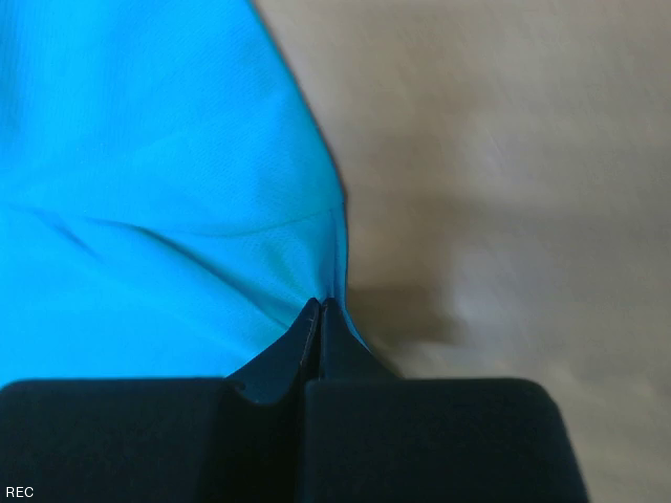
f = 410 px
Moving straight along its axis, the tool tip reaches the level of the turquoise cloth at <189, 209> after 0.02 m.
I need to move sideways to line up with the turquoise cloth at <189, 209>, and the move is 0.05 m left.
